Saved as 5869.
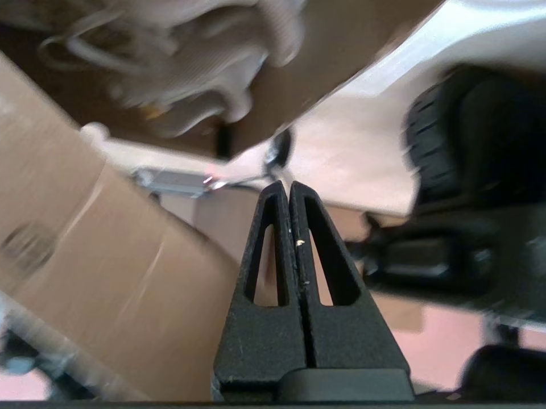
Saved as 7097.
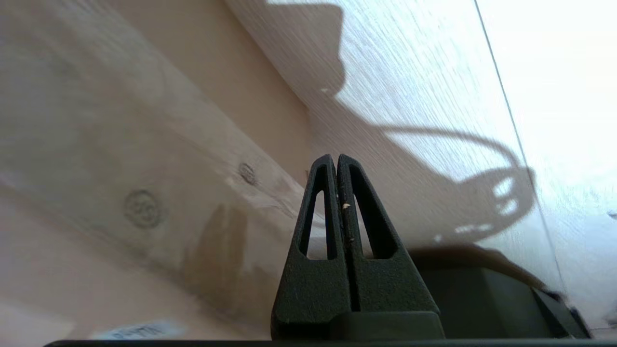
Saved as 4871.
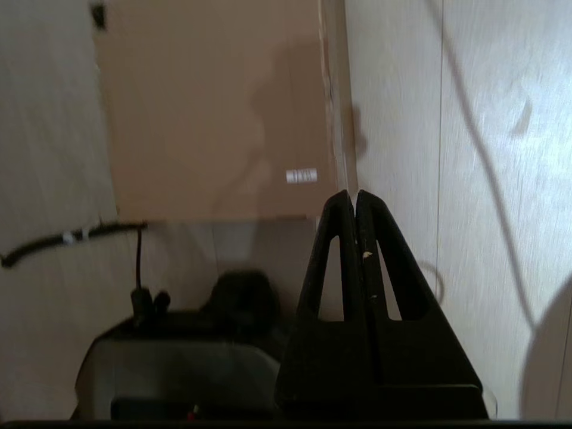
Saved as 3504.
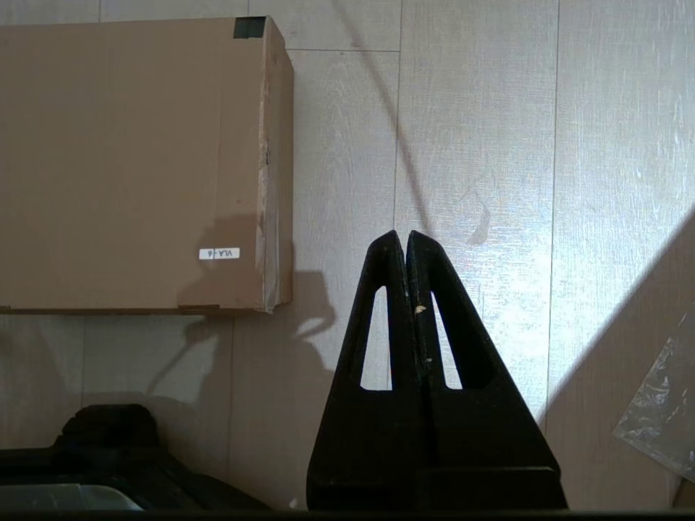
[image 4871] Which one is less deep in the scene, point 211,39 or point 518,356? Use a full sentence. Checking point 211,39 against point 518,356, the one with less depth is point 211,39.
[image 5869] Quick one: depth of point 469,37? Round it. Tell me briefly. In camera coordinates, point 469,37 has a depth of 14 inches.
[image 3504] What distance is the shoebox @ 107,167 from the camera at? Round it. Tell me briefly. The shoebox @ 107,167 is at a depth of 19 inches.
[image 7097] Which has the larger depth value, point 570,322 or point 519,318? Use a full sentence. Given point 570,322 and point 519,318, the farther one from the lens is point 570,322.
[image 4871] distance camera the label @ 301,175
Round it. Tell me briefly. Measured from the camera, the label @ 301,175 is 19 inches away.
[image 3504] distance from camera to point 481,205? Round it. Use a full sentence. The distance from the camera to point 481,205 comes out to 24 inches.
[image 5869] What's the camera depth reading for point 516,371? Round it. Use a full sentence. The distance from the camera to point 516,371 comes out to 15 inches.
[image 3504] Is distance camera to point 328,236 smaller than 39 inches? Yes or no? Yes
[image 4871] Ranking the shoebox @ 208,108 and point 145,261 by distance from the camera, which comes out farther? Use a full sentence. Of the shoebox @ 208,108 and point 145,261, the camera is farther from point 145,261.
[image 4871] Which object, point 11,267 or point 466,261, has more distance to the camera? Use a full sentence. Between point 11,267 and point 466,261, the more distant from the lens is point 11,267.
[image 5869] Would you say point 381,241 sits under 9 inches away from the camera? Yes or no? No
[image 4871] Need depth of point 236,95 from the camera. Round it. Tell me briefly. The distance from the camera to point 236,95 is 20 inches.
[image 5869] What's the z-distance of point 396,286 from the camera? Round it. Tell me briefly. Point 396,286 is at a depth of 15 inches.
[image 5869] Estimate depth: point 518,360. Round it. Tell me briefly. The depth of point 518,360 is 15 inches.
